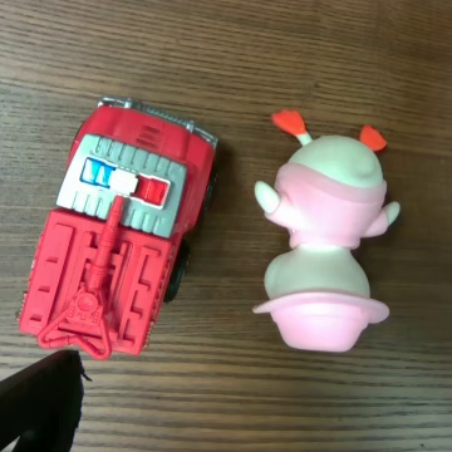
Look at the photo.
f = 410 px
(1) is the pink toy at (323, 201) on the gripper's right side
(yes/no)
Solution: Yes
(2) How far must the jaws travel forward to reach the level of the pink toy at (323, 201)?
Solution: 10.2 centimeters
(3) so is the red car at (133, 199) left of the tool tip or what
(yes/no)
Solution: Yes
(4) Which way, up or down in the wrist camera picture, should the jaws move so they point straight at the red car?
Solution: Up
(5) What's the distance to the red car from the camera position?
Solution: 14.2 centimeters
